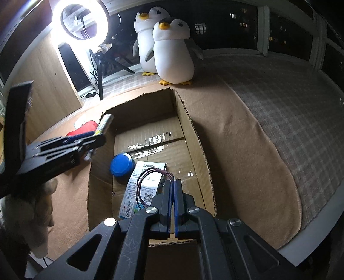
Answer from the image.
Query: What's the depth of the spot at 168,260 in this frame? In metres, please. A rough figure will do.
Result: 0.15 metres
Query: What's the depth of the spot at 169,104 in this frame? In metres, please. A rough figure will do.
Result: 0.28 metres
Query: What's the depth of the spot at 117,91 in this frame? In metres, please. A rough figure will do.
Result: 0.44 metres
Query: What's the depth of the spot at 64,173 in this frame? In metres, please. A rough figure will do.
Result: 0.28 metres
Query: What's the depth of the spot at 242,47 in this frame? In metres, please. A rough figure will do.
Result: 0.47 metres
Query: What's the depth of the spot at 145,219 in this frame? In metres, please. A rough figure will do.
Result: 0.07 metres
